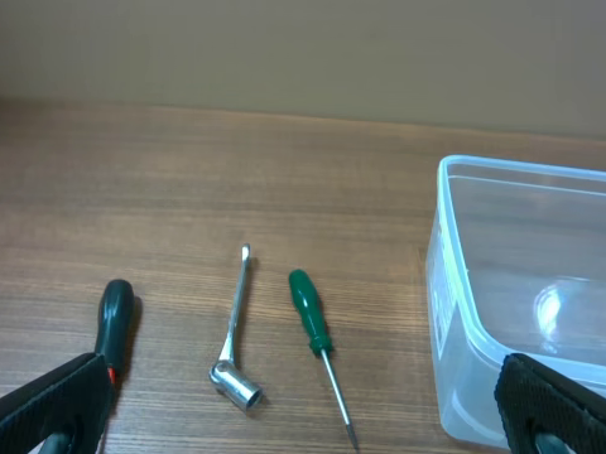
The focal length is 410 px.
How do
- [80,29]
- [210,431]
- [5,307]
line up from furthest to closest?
[80,29]
[5,307]
[210,431]

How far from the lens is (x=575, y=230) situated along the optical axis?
0.32m

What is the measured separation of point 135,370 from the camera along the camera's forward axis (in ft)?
0.87

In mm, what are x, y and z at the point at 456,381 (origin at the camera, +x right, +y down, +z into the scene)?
(78, 78, 206)

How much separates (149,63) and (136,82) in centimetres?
3.8

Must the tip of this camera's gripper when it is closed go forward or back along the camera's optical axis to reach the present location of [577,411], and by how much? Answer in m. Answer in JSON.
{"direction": "back", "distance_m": 0.027}

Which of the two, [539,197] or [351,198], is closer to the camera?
[539,197]

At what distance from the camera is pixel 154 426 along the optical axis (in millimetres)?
237

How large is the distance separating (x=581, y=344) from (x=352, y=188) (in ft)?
0.82

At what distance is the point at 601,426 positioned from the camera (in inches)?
2.47

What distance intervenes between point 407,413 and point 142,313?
0.20 metres

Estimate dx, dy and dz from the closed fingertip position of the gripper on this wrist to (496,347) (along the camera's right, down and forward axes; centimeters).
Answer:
(8.3, 1.8, 8.0)

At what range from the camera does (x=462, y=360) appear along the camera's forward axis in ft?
0.64

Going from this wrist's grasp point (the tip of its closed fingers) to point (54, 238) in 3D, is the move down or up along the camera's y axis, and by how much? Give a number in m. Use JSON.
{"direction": "up", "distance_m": 0.023}

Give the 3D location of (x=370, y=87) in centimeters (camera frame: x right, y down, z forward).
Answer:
(9.4, -19.5, 57.1)

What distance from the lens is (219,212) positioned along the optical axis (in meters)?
0.41

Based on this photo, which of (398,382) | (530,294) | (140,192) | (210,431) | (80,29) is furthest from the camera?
(80,29)

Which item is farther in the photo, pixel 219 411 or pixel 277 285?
pixel 277 285

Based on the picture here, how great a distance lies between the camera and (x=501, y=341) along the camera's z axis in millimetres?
295

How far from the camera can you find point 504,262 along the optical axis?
34.7 cm

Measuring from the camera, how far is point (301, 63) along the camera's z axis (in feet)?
1.83

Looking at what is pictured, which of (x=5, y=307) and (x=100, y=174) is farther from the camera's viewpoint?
(x=100, y=174)

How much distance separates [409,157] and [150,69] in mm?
380

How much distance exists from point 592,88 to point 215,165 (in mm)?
513

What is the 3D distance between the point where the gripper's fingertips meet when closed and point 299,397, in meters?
0.18

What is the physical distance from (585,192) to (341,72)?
35.8 cm

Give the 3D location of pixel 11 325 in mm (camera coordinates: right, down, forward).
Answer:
(-206, 70, 289)
